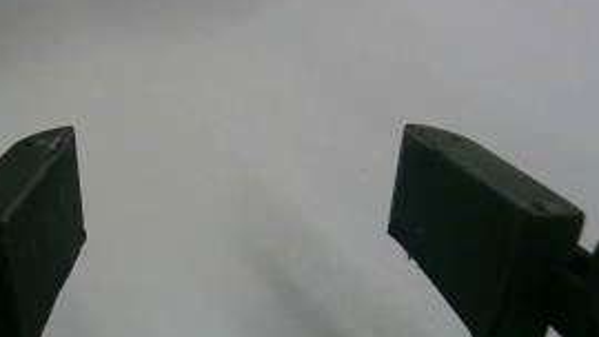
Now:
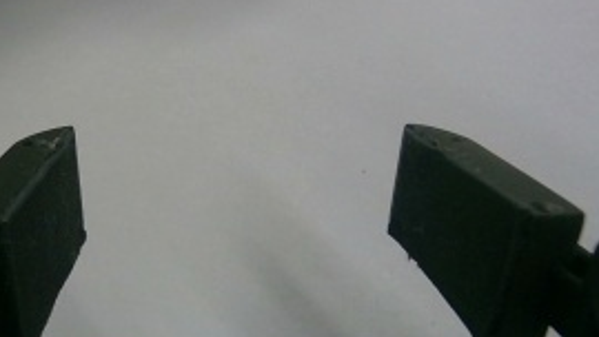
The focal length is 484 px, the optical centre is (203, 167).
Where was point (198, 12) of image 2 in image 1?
[197, 11]
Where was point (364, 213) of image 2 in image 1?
[363, 211]
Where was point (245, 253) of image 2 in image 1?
[244, 251]
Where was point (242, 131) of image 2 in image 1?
[242, 130]
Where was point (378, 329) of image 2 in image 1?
[377, 326]
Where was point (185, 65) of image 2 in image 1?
[184, 64]
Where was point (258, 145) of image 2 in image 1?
[257, 143]
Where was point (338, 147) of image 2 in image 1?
[337, 145]
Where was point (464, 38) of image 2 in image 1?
[463, 37]
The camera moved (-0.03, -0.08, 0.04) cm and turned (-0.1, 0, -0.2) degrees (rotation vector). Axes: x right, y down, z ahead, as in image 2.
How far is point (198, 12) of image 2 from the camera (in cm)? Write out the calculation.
In image 1: (197, 11)
Lens distortion: small
Corrected for the turn = (197, 11) rotated by (0.1, 0, 0.2) degrees = (198, 10)
Disparity in y = 10 - 12 = -2 px, too small to triangulate
Depth ≈ 26.5 cm
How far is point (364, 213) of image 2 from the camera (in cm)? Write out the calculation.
In image 1: (363, 211)
Lens distortion: small
Corrected for the turn = (363, 211) rotated by (0.1, 0, 0.2) degrees = (363, 211)
Disparity in y = 211 - 213 = -2 px, too small to triangulate
Depth ≈ 16.8 cm
